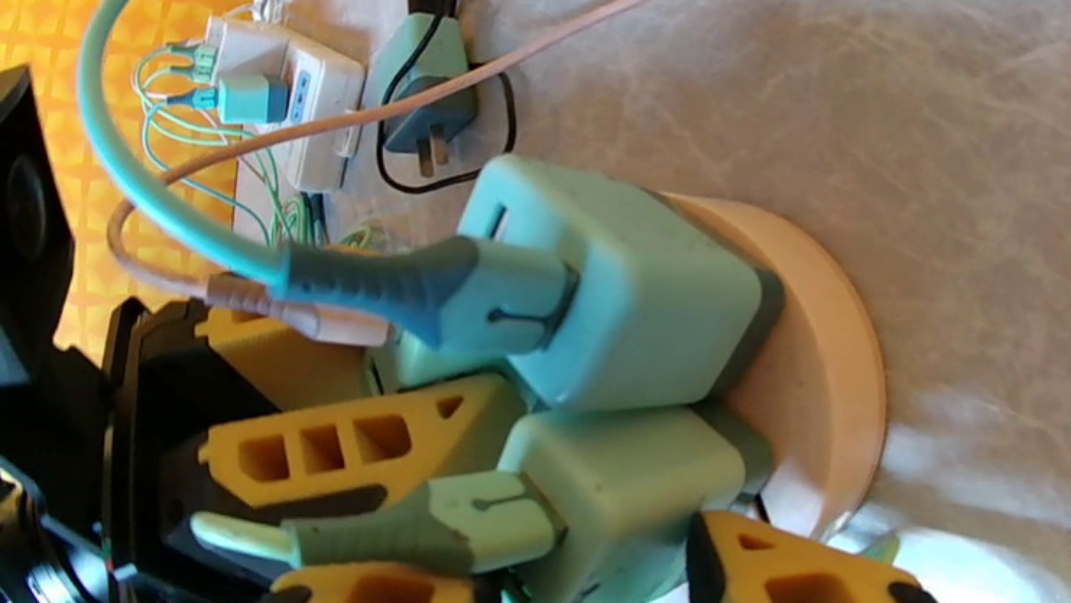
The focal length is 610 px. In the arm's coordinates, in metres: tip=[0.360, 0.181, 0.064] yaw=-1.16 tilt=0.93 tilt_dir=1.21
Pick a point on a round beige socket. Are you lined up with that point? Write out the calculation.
Round beige socket: pixel (824, 349)
Where the gripper would land if lowered straight down: (610, 516)
Gap right in the image ≈ 0.021 m
Gap up in the image ≈ 0.026 m
Image right, in the arm's axes = (cos(yaw), sin(yaw)) = (cos(-1.16), sin(-1.16)) = (0.399, -0.917)
Image up, in the arm's axes = (-sin(yaw), cos(yaw)) = (0.917, 0.399)
Move = gap right × image right + gap up × image up = 0.021 × (0.399, -0.917) + 0.026 × (0.917, 0.399) = (0.032, -0.009) m
Goal = tip + move = (0.360, 0.181) + (0.032, -0.009) = (0.392, 0.172) m
Distance to move = √(0.032² + (-0.009)²) = 0.033 m
Lined up (within 0.02 m)? 0.033 ≥ 0.02, so no
